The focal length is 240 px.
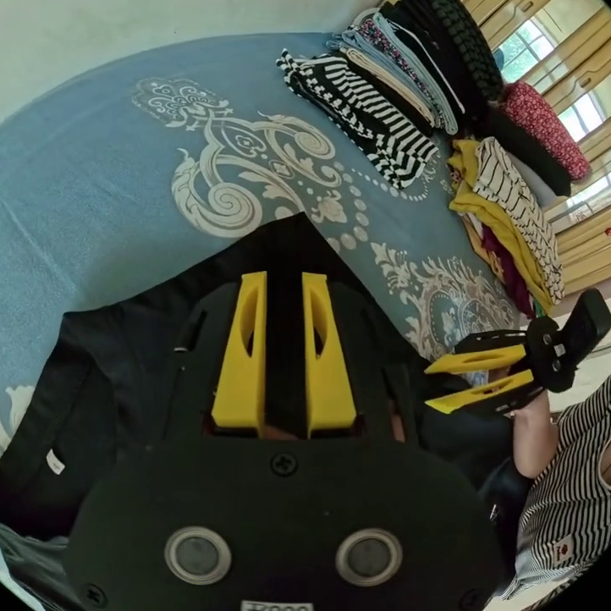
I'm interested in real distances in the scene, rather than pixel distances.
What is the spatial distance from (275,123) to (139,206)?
0.24m

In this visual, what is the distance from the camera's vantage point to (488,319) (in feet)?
1.47

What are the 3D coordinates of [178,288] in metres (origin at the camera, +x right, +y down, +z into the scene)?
(-0.103, -0.012, 0.175)

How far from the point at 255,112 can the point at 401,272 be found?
32.6 centimetres

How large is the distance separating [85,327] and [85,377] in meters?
0.04

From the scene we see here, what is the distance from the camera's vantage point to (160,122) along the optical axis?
0.670 ft

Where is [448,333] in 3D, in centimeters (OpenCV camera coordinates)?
(23.9, 5.1, 36.1)

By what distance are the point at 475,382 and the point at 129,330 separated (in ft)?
1.73

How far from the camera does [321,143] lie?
323 millimetres

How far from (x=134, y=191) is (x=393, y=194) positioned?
39.0 cm

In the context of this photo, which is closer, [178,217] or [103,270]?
[103,270]

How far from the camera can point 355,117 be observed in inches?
13.48

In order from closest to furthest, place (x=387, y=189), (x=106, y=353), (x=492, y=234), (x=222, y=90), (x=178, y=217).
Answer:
(x=106, y=353) < (x=178, y=217) < (x=222, y=90) < (x=387, y=189) < (x=492, y=234)

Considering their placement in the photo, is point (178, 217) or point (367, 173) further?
point (367, 173)

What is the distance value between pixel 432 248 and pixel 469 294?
0.13m

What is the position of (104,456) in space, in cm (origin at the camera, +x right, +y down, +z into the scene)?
(-16.7, 13.6, 13.3)

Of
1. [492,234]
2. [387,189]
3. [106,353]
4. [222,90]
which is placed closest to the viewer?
[106,353]

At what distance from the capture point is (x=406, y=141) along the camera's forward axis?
0.45m

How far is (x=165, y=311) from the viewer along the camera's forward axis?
0.554 feet

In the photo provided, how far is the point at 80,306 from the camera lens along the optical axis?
0.483 ft

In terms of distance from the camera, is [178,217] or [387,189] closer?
[178,217]

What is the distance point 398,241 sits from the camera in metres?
0.35

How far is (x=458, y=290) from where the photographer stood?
399mm
